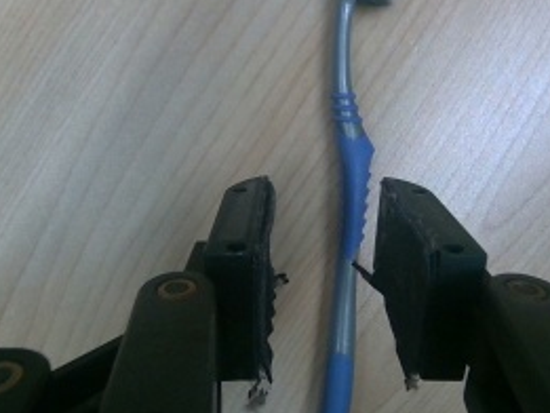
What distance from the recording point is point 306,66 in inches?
5.64

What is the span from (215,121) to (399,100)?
0.059 m

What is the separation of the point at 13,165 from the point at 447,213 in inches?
5.36

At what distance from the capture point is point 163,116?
147 mm

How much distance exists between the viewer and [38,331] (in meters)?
0.157

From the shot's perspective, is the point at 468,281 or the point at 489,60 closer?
the point at 468,281

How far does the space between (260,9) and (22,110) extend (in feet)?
0.275

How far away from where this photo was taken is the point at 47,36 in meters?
0.146

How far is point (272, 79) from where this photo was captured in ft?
0.473

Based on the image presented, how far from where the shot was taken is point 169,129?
0.147m

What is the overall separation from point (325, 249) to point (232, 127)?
0.050 metres

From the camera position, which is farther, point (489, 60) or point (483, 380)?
point (489, 60)

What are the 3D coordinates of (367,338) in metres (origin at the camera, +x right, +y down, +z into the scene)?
(0.031, 0.044, 0.151)

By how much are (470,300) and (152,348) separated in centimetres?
5.1

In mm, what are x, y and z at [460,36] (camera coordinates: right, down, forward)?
(58, -53, 140)

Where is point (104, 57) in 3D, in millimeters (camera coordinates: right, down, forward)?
(-55, -48, 146)

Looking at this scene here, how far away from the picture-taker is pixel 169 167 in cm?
14.8

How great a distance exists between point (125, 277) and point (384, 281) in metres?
0.091

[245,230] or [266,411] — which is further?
[266,411]

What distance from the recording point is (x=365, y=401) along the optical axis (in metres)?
0.153

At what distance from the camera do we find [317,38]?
142mm
